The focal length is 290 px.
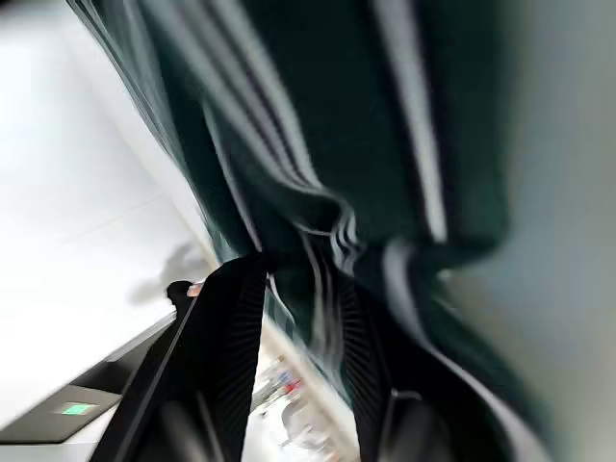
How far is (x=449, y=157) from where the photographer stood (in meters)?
0.045

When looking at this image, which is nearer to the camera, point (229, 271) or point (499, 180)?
point (499, 180)

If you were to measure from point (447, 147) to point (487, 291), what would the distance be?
0.090 ft

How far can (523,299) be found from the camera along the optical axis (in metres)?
0.050

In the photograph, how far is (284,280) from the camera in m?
0.103

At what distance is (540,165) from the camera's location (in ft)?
0.125

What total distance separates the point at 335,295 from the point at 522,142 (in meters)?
0.062

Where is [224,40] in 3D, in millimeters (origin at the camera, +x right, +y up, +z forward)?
(-18, 44, 62)

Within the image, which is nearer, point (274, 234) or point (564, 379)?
point (564, 379)

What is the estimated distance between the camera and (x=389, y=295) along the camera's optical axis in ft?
0.221

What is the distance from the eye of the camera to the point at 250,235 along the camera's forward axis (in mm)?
102

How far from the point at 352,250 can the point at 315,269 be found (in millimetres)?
24

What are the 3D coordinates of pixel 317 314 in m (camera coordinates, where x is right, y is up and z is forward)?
(0.003, -0.024, 0.102)

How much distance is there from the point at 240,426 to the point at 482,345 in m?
0.057

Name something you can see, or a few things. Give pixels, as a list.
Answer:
- cloth (318,144)

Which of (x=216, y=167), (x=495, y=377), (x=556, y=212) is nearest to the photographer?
(x=556, y=212)

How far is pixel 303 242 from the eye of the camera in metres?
0.086

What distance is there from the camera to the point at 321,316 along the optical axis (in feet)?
0.332
